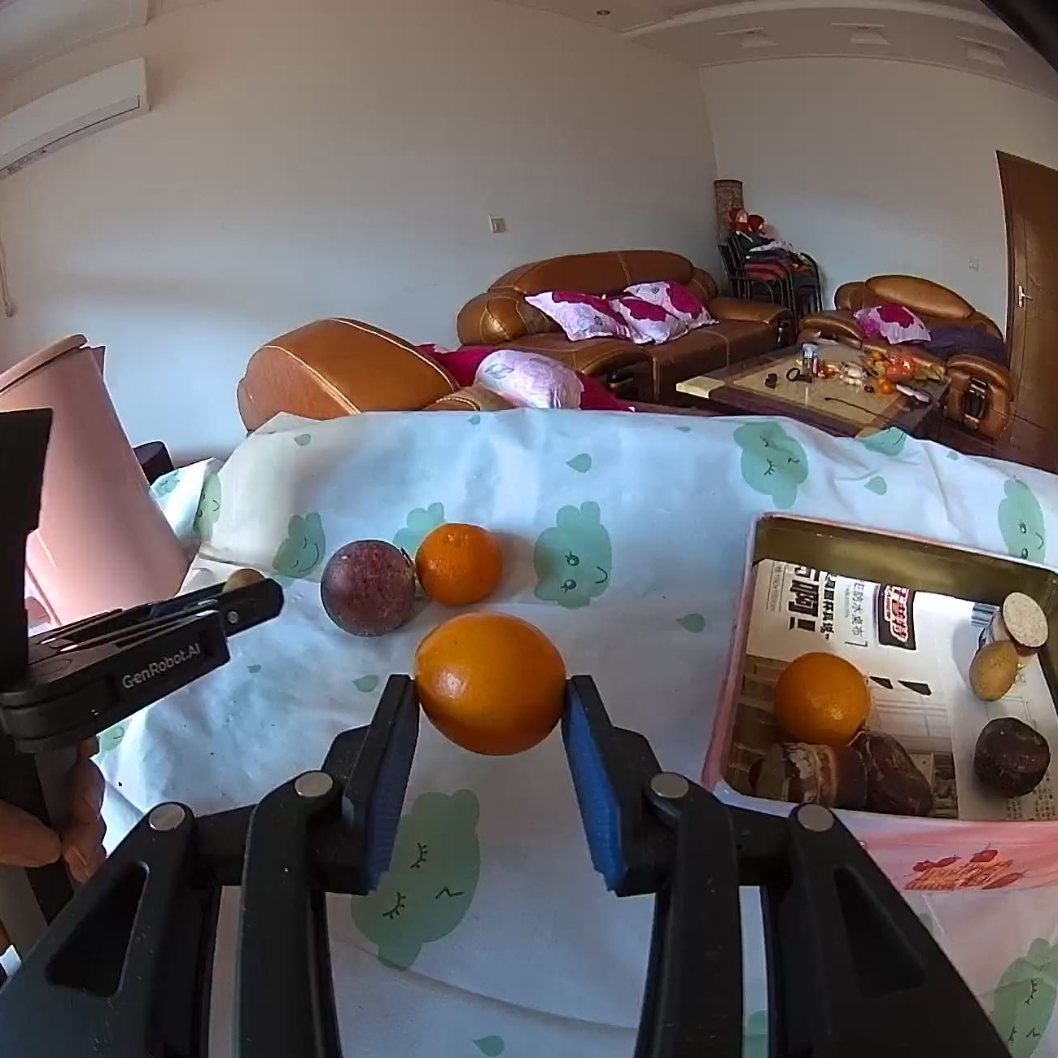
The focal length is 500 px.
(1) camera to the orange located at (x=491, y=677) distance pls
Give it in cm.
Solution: 11.1
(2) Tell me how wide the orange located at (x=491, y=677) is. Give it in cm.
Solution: 3.5
